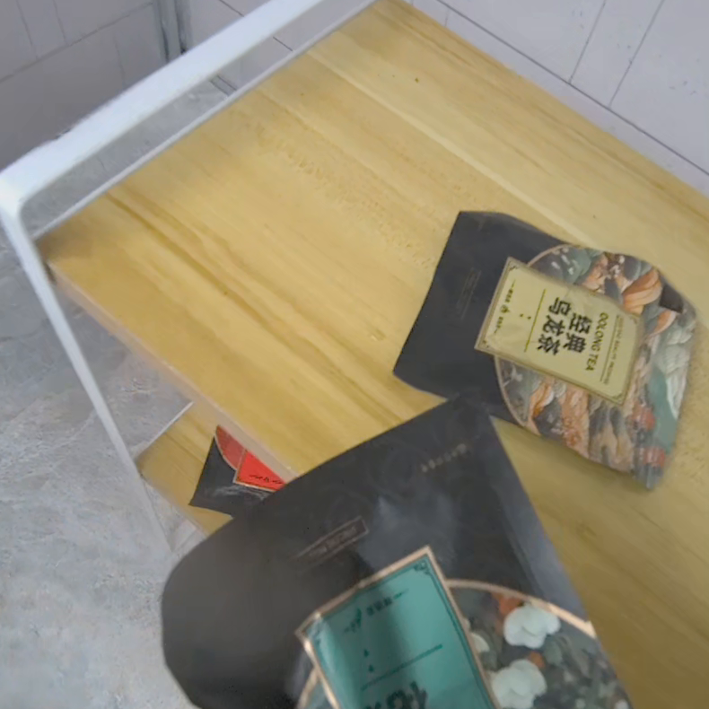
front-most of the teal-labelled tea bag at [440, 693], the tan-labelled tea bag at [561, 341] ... The teal-labelled tea bag.
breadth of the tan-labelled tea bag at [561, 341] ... 8.9 cm.
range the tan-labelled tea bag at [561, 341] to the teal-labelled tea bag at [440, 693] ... 13.3 cm.
